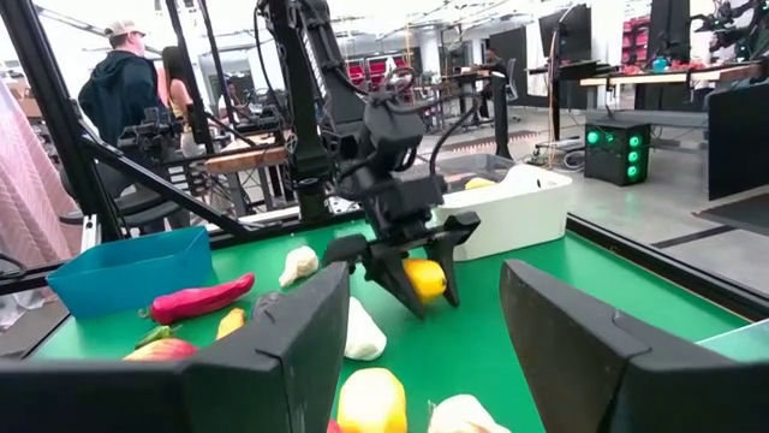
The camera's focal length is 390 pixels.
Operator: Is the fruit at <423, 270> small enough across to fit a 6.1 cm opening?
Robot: Yep
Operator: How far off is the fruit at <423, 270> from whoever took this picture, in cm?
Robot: About 41.2 cm
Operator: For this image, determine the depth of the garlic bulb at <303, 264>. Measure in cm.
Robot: About 55.2 cm
